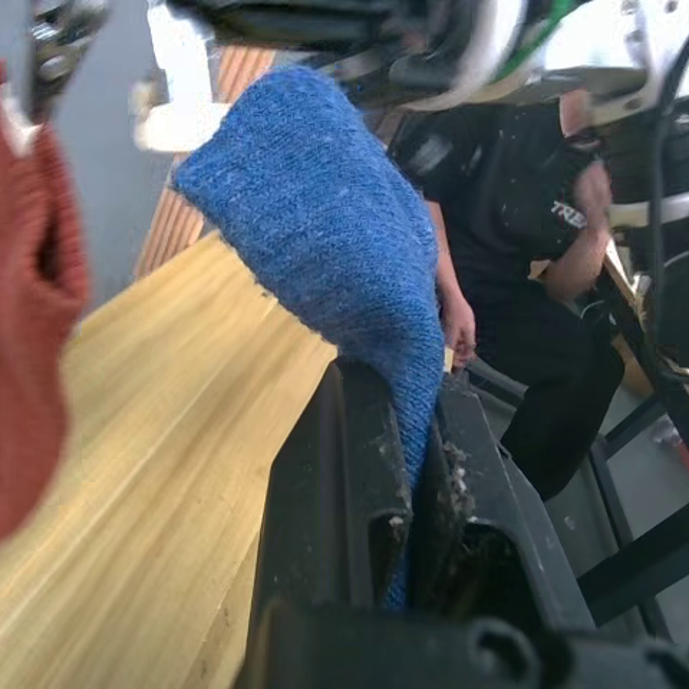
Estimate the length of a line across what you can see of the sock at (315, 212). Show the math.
Physical size: about 4.6 cm
Endpoints: (233, 107), (441, 373)
Size in the image = sqrt((441 - 233)^2 + (373 - 107)^2) = 338 px
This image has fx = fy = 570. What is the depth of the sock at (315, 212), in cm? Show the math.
Depth = focal length * physical size / size in the image = 570 * 4.6 / 338 = 7.8 cm
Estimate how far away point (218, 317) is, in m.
0.56
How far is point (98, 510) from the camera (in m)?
0.34
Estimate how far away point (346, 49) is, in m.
0.17
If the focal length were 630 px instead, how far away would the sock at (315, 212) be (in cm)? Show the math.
Depth = focal length * physical size / size in the image = 630 * 4.6 / 338 = 8.6 cm
